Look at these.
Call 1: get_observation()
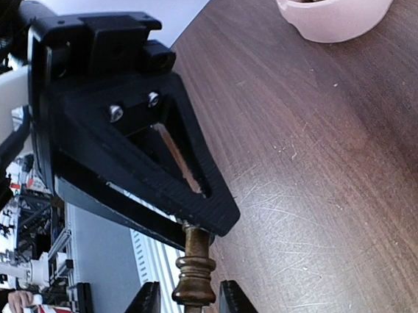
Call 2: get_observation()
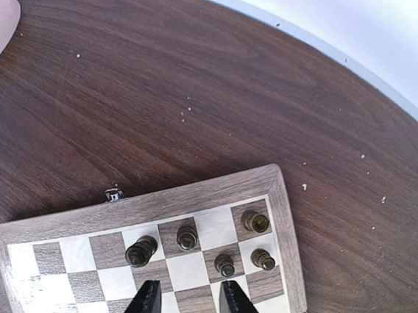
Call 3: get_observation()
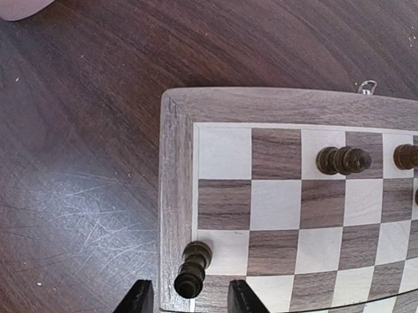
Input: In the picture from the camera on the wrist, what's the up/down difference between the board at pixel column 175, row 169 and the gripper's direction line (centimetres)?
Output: 2.3 up
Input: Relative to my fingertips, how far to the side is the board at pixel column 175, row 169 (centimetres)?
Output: 0.8 left
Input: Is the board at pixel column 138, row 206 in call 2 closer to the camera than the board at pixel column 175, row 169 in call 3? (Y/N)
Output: N
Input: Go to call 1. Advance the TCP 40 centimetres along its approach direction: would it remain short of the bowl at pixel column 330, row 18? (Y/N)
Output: N
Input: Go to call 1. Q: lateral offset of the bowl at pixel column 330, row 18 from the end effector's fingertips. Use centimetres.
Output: 15.5 right
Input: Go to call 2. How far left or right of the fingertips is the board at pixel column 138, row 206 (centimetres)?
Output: 4.1 left
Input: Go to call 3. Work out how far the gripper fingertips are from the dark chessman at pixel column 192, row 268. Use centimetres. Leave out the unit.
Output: 1.5
